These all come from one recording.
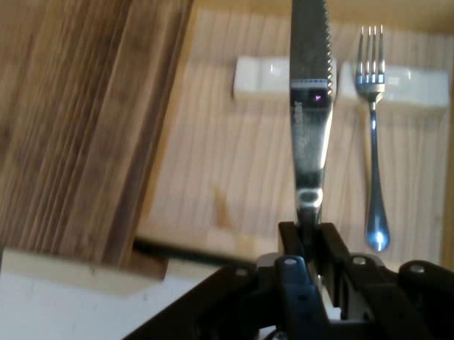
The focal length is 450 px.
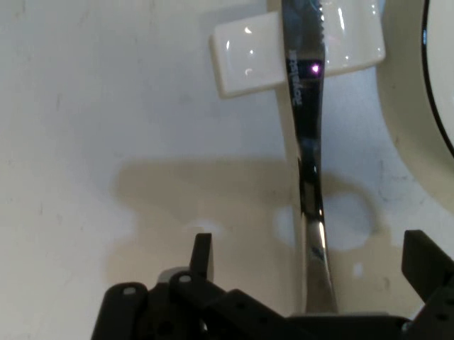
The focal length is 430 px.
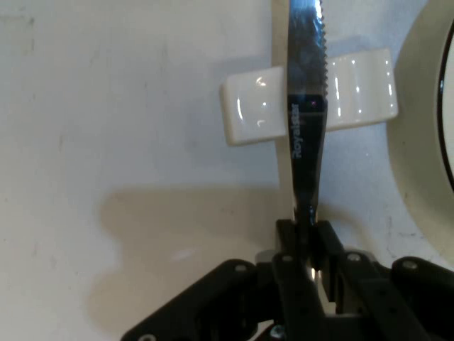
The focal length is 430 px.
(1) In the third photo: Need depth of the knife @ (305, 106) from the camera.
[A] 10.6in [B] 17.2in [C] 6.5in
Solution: C
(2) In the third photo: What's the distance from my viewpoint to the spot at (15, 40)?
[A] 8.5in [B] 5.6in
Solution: A
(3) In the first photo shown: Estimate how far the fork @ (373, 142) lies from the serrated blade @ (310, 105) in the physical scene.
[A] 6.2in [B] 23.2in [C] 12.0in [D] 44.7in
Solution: C
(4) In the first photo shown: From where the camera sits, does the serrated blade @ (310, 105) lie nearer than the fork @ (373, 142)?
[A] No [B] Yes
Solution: B
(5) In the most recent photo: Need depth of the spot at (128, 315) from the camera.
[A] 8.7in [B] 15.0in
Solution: A
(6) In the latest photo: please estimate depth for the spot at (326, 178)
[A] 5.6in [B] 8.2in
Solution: B
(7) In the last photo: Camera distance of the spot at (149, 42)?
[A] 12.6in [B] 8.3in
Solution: B
